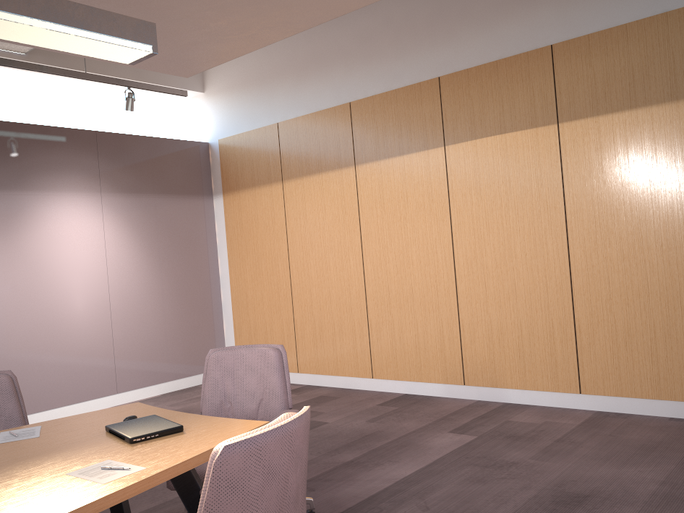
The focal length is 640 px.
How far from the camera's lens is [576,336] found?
17.4 feet

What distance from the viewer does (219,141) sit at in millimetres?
8108

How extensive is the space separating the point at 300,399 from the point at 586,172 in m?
3.51

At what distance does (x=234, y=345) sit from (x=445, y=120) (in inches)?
156

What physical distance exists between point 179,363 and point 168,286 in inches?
36.8

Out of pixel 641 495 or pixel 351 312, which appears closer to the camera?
pixel 641 495

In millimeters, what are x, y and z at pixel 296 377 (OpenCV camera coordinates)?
(-534, 1408, 7454)

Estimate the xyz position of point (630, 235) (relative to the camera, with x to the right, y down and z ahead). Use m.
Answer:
(2.25, -0.16, 5.01)

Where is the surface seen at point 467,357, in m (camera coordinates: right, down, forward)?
(1.17, 0.94, 5.99)

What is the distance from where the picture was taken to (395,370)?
6.52m

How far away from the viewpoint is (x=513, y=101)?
219 inches

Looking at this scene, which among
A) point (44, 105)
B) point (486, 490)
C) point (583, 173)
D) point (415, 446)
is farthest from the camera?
point (44, 105)

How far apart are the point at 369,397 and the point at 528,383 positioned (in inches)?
63.5

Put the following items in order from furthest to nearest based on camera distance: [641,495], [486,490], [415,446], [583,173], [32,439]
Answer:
[583,173] > [415,446] > [486,490] > [641,495] > [32,439]

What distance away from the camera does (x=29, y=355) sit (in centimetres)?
636

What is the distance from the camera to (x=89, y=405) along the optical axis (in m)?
6.81

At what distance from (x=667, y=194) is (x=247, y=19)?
3327mm

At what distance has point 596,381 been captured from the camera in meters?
5.23

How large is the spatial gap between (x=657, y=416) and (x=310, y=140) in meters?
4.33

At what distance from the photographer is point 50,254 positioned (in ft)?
21.6

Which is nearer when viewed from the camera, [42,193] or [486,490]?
[486,490]

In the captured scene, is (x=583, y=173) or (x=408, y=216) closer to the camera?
(x=583, y=173)

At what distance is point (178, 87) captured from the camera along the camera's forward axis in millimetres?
7950
